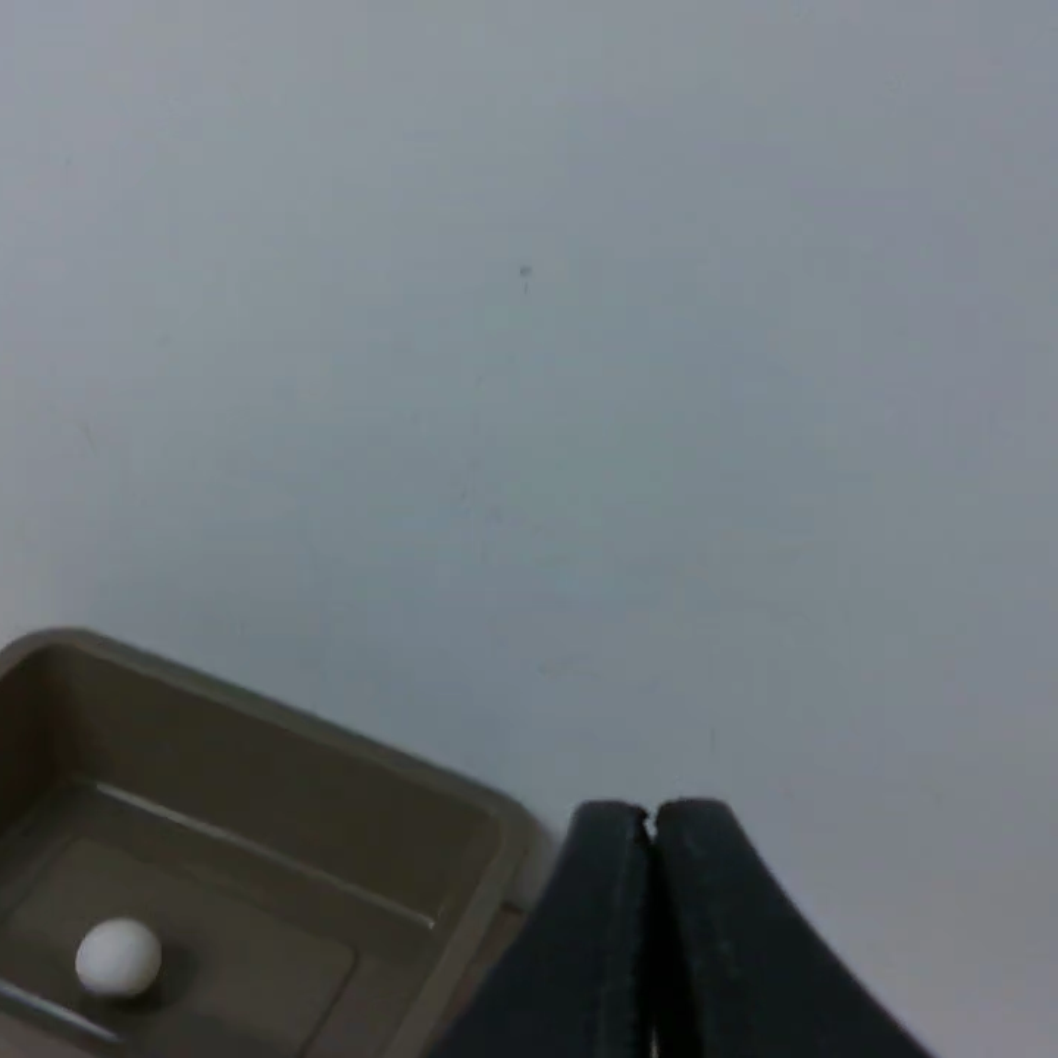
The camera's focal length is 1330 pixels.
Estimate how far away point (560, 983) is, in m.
0.09
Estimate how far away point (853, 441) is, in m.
0.48
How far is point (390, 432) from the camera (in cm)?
55.9
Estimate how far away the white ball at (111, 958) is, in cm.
61.0
